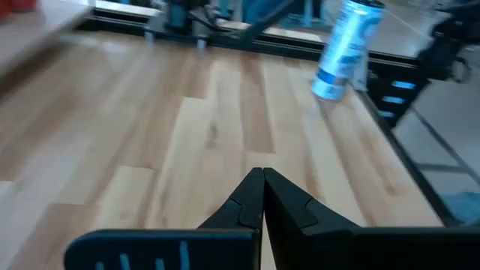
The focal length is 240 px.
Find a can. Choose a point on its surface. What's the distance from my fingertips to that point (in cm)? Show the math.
Where the fingertips would meet: pixel (264, 179), depth ≈ 11.0 cm
Can: pixel (358, 19), depth ≈ 33.8 cm
Forward = object depth - fingertip depth = 33.8 - 11.0 = 22.8 cm
Right of the fingertips ≈ 15.4 cm
Down from the fingertips ≈ -18.4 cm
Total distance = √(forward² + right² + down²) = √(22.8² + 15.4² + (-18.4)²) = 33.1 cm
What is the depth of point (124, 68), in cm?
40.8
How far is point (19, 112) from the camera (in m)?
0.30
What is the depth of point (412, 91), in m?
0.59
